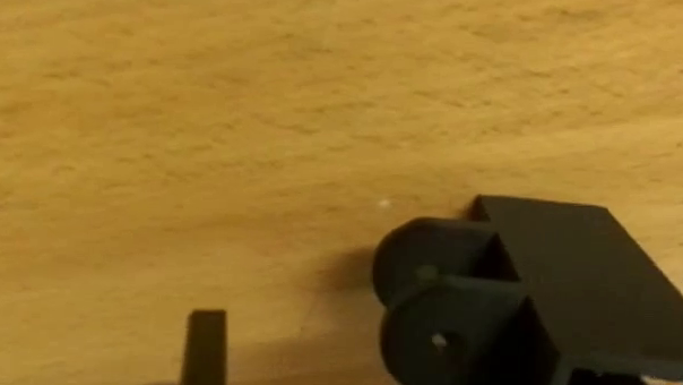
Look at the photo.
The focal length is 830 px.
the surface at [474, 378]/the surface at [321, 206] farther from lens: surface at [321, 206]
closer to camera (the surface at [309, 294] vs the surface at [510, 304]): surface at [510, 304]
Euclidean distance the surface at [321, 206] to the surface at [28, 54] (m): 0.078
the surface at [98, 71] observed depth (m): 0.187
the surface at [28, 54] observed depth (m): 0.183
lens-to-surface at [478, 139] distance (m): 0.207
